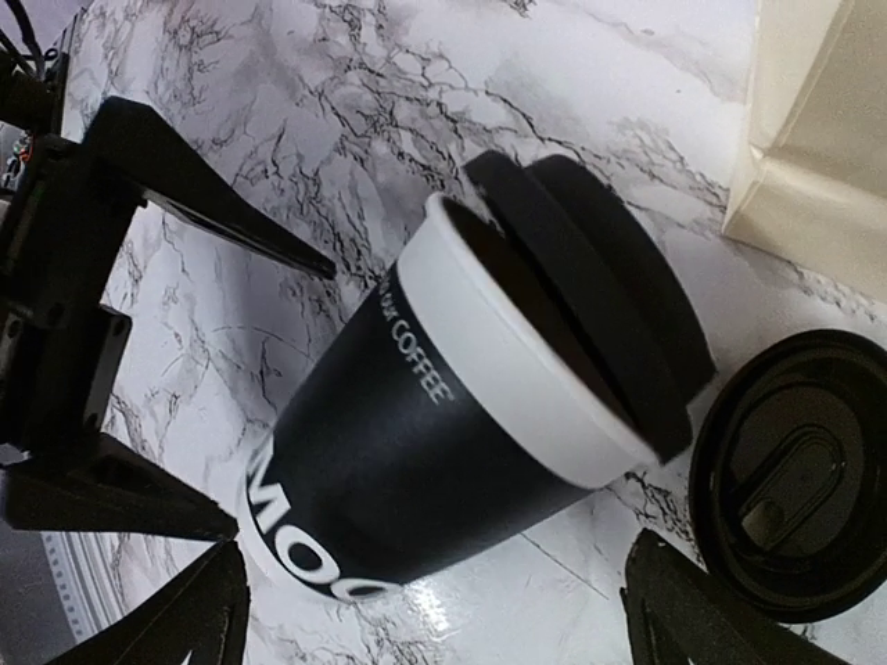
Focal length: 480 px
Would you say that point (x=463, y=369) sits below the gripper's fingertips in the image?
No
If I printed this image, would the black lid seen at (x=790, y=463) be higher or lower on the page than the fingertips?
Higher
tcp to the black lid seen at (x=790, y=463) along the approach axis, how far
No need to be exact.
0.03 m
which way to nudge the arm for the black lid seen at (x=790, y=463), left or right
Right
